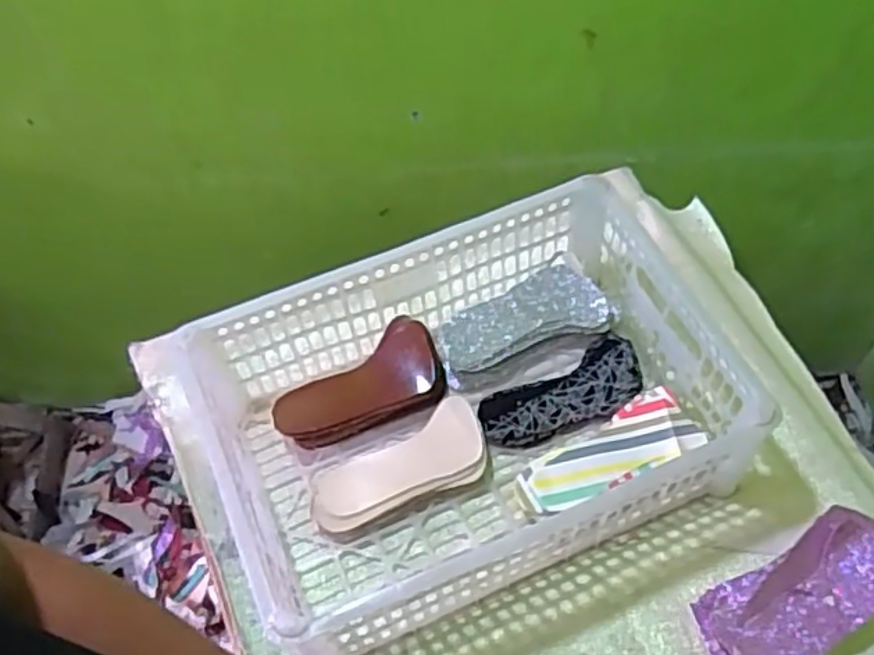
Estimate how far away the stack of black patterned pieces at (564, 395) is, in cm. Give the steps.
Endpoints: (487, 439), (639, 360)
Physical size: about 17.4 cm
Size in the image = sqrt((639 - 487)^2 + (439 - 360)^2) = 171 px
Focal length: about 800 px
Depth = focal length * physical size / size in the image = 800 * 17.4 / 171 = 81.4 cm
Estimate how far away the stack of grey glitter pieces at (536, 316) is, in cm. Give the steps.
Endpoints: (448, 382), (604, 292)
Physical size: about 18.7 cm
Size in the image = sqrt((604 - 448)^2 + (382 - 292)^2) = 180 px
Depth = focal length * physical size / size in the image = 800 * 18.7 / 180 = 83.1 cm
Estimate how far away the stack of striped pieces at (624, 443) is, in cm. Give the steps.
Endpoints: (522, 497), (688, 417)
Physical size: about 17.5 cm
Size in the image = sqrt((688 - 522)^2 + (497 - 417)^2) = 184 px
Depth = focal length * physical size / size in the image = 800 * 17.5 / 184 = 76.1 cm
